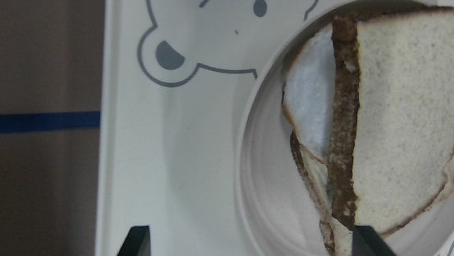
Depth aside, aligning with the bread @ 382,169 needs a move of 8.4 centimeters to the right and 1.1 centimeters up.
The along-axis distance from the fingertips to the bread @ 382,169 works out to 6.7 centimeters.
